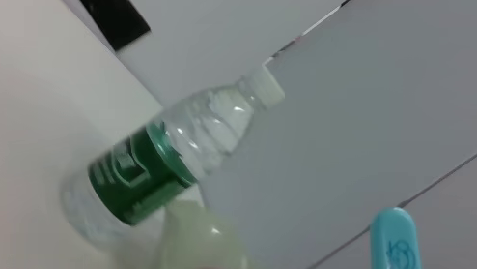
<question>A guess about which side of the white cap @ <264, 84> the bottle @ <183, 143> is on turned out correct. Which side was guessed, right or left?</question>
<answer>left</answer>
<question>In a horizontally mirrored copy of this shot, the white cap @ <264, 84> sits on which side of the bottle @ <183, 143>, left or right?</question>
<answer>left</answer>
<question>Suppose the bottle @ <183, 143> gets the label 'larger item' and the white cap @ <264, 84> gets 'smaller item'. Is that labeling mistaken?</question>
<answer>no</answer>
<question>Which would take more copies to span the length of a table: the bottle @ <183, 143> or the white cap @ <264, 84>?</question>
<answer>the white cap</answer>
